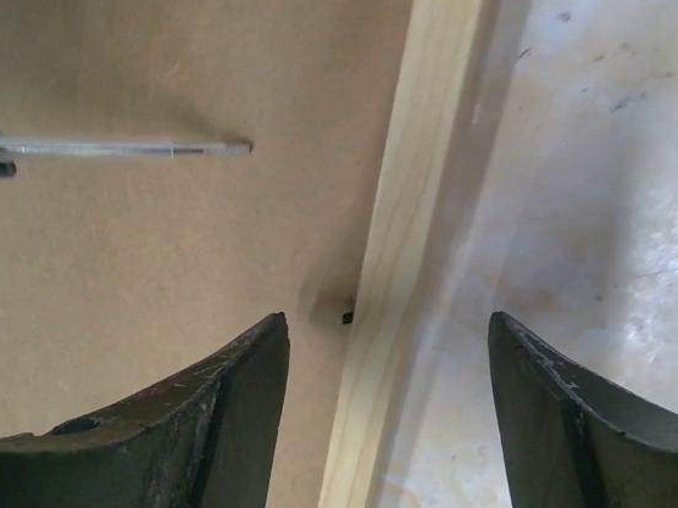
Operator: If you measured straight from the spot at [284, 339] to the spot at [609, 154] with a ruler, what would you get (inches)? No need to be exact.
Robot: 4
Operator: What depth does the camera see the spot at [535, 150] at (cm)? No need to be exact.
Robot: 13
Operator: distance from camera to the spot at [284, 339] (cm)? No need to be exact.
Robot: 14
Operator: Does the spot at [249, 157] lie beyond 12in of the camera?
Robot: no
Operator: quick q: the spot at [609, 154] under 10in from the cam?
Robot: yes
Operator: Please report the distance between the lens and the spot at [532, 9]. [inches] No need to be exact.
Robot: 5
